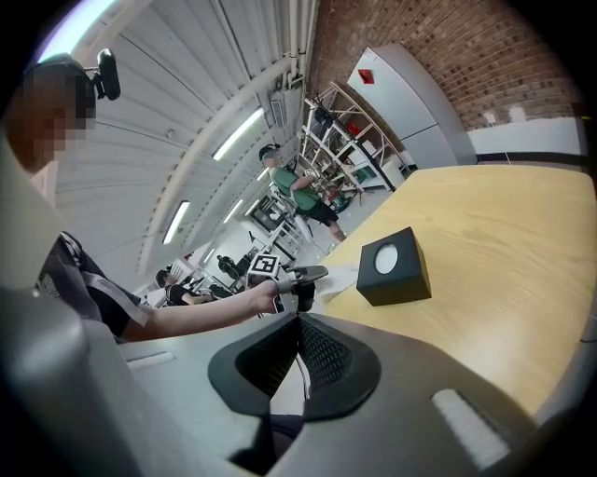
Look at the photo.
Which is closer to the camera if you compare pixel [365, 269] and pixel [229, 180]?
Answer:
Pixel [365, 269].
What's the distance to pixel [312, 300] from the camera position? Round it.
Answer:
About 34 centimetres.
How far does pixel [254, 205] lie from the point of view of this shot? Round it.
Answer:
About 470 centimetres.
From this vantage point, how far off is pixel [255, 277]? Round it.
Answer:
About 30 centimetres.
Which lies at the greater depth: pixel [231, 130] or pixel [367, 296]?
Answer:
Pixel [231, 130].
